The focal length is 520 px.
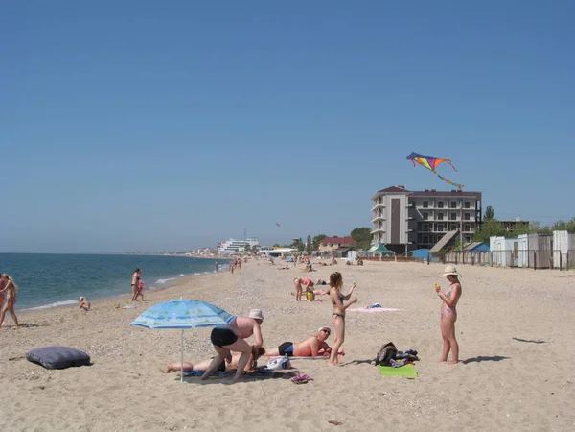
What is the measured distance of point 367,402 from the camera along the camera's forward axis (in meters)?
6.60

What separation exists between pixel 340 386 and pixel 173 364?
2.71m

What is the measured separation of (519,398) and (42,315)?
19734mm

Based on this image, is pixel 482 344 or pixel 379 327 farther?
pixel 379 327

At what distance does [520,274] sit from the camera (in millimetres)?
31391

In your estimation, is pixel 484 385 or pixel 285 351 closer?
pixel 484 385

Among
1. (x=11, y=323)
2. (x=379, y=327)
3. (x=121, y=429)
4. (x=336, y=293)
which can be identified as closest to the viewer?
(x=121, y=429)

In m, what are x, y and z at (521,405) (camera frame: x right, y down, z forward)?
(2.85, 2.30, 6.35)

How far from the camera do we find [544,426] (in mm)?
5676

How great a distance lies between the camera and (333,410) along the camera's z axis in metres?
6.31

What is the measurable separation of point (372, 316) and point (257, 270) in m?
49.0

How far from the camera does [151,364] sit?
9141mm

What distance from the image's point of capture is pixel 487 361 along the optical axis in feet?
27.8

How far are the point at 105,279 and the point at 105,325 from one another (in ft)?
129

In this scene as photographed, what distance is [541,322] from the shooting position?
1270 centimetres

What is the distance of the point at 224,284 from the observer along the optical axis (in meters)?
39.1

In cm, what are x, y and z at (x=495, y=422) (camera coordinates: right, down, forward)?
(233, 231, 585)

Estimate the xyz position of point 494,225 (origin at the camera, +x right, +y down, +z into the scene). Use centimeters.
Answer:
(2869, 126, 7225)

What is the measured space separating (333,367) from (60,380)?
420 cm

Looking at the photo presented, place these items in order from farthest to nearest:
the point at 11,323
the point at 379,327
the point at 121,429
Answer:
the point at 11,323
the point at 379,327
the point at 121,429

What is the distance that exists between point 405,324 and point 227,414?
7.71m

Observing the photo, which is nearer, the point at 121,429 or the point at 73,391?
the point at 121,429

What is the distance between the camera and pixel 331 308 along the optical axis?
58.3ft
